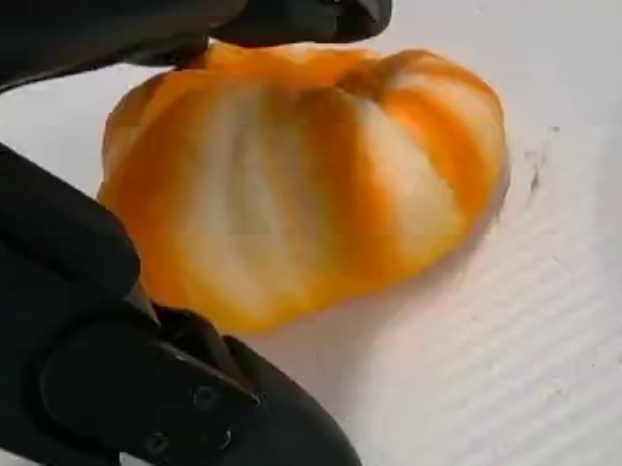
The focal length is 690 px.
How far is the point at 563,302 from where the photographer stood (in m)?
0.164

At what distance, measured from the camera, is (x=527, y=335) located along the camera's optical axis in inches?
6.34

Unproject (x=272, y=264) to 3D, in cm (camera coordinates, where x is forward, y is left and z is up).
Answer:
(15.2, 0.9, -0.7)

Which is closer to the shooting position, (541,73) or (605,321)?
(605,321)

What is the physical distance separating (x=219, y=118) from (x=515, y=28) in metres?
0.130

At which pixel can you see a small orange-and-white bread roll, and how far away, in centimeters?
[305,182], 14.8 centimeters

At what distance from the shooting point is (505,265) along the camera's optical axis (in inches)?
6.83

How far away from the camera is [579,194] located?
0.182 metres

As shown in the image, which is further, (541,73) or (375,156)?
(541,73)

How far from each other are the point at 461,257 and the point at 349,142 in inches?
1.98

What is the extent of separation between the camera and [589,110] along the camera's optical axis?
200 millimetres

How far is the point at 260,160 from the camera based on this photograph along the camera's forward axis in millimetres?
147

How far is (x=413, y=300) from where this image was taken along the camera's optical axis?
0.173m

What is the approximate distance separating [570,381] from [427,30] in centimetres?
13.7

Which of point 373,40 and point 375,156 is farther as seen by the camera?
point 373,40

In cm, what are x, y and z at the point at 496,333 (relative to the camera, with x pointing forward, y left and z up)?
(16.3, -4.2, -2.3)

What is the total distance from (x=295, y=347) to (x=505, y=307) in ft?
0.167

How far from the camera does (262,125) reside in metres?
0.147
